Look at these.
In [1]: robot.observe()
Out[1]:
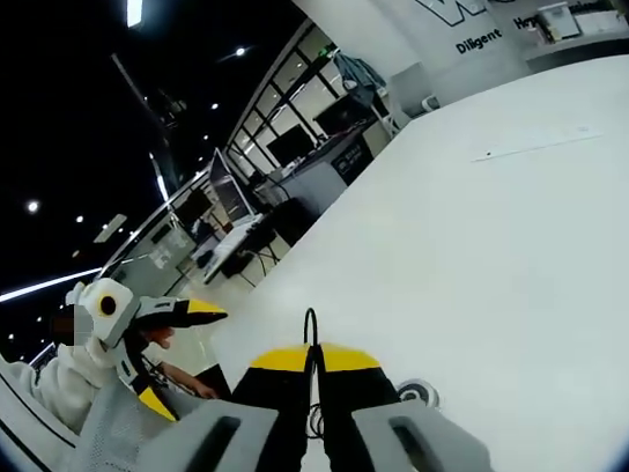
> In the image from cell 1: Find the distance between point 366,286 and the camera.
Approx. 0.35 meters.
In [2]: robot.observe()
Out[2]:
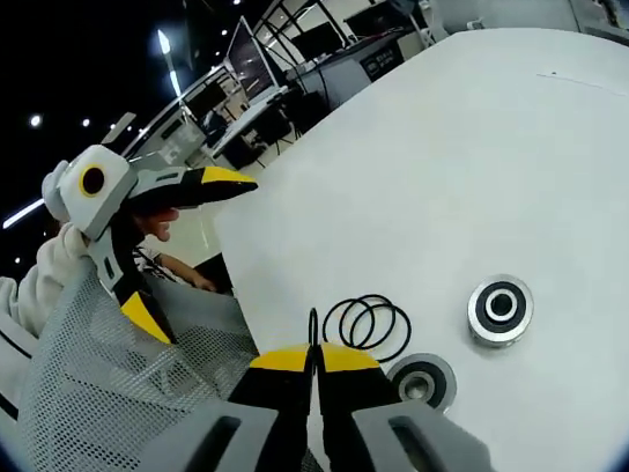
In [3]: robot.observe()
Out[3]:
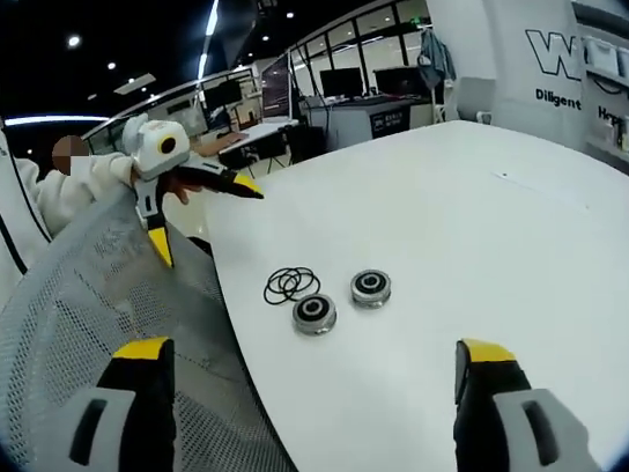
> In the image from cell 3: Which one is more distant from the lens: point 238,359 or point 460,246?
Point 460,246.
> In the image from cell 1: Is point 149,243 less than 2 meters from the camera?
Nope.
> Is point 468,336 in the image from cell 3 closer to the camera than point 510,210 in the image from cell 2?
Nope.
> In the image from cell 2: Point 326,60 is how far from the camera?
Approx. 1.93 meters.
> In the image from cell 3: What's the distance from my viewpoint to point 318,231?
Approx. 0.38 meters.
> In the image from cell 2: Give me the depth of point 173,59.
Approx. 2.84 meters.
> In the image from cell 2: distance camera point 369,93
Approx. 0.53 meters.
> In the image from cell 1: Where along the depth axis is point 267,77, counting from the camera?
Approx. 3.45 meters.
